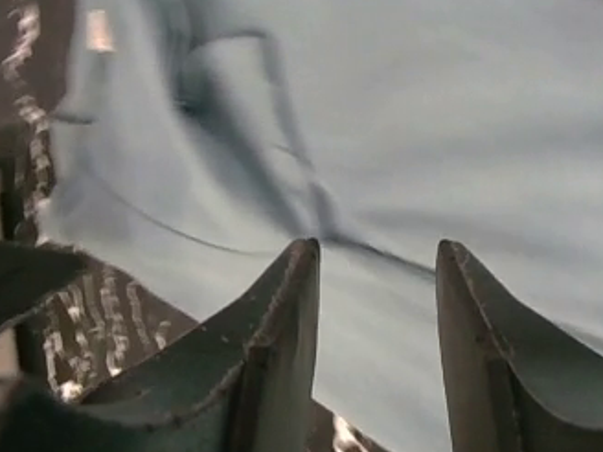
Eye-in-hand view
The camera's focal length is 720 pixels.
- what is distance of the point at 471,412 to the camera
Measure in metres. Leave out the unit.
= 0.096
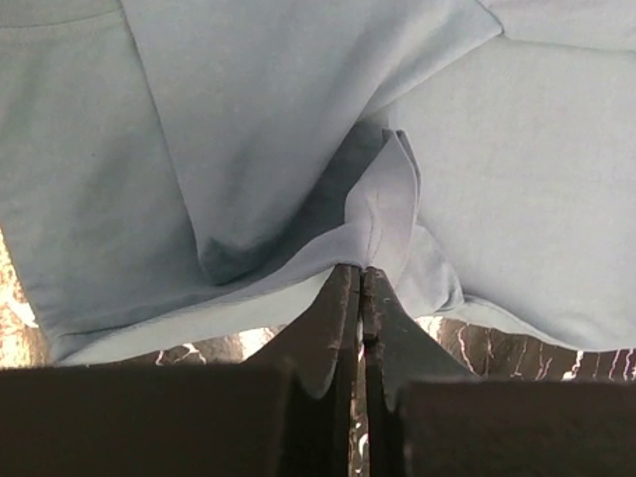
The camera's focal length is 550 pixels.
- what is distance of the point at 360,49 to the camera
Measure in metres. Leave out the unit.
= 0.301
